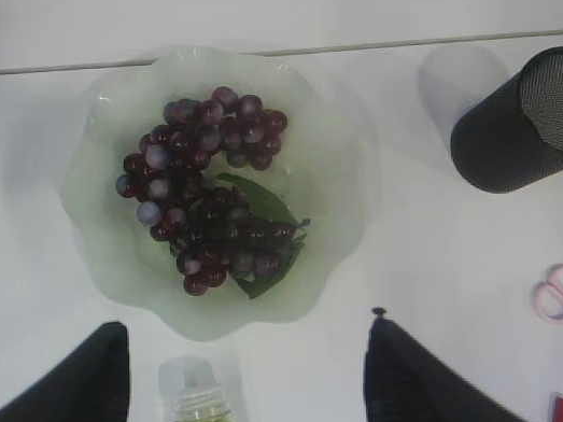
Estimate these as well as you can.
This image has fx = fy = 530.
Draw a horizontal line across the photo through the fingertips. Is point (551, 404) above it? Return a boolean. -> False.
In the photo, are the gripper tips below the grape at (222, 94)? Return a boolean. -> True.
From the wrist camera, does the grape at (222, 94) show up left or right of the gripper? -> Relative to the end effector, the grape at (222, 94) falls on the left.
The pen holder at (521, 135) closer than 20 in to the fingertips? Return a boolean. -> true
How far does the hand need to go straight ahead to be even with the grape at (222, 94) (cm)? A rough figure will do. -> Along where the gripper points, the separation between its tips and the grape at (222, 94) is 29 cm.
